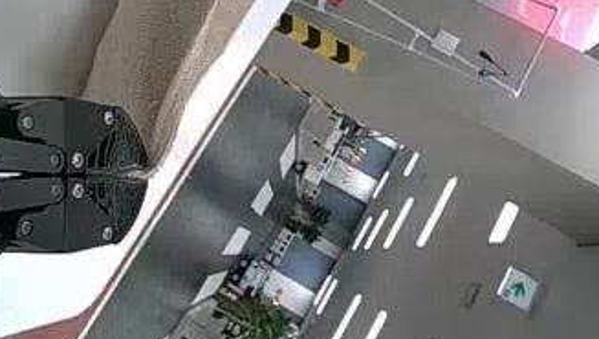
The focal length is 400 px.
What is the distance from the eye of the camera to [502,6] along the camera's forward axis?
2355 millimetres

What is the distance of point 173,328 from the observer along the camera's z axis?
590.2 centimetres

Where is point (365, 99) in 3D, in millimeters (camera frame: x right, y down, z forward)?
(420, -448, 2586)

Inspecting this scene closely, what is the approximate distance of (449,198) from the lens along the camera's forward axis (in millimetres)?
6355

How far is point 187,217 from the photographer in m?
3.76

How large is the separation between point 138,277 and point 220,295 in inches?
208.04

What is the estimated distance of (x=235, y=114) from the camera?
3451 mm

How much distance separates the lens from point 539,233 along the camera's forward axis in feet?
11.10

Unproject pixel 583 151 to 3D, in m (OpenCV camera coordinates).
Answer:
(1.480, -0.095, 2.134)

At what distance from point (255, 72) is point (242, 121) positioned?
58.1 centimetres

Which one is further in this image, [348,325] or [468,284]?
[348,325]

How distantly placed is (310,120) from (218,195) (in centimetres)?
322.7

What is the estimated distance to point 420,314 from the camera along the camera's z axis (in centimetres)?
483.4

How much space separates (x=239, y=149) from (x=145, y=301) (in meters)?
1.80

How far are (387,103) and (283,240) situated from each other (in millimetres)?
12846

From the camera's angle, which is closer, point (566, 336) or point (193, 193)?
point (566, 336)

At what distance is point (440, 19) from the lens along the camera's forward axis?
2298mm

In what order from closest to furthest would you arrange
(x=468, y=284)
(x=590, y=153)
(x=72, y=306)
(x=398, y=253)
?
(x=72, y=306), (x=590, y=153), (x=468, y=284), (x=398, y=253)

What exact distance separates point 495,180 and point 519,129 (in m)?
0.59

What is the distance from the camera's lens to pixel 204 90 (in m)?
0.53

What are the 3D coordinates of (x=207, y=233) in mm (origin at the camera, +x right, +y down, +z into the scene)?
(-1135, 791, 4852)

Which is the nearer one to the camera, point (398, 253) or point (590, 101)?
point (590, 101)

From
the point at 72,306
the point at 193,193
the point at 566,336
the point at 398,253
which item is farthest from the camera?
the point at 398,253
